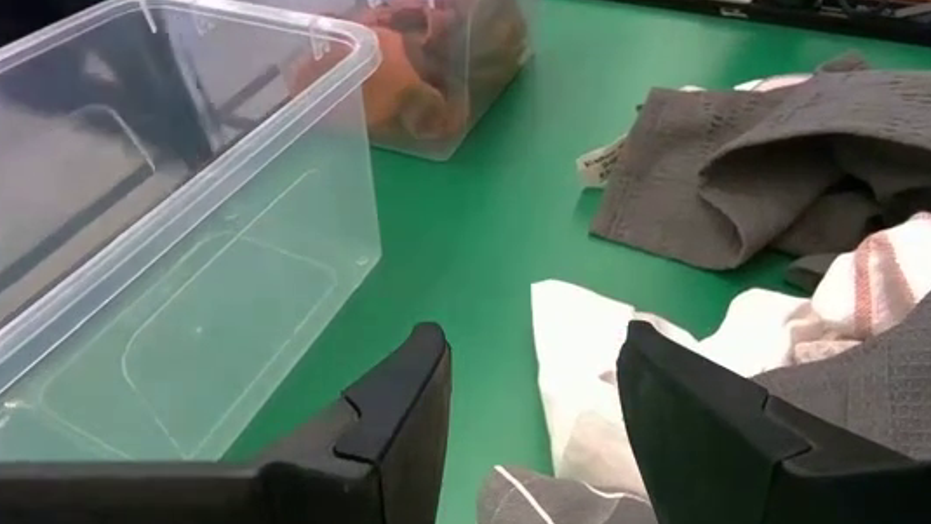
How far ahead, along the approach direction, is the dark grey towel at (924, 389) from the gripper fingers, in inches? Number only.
2.2
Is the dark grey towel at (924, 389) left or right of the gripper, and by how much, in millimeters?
right 131
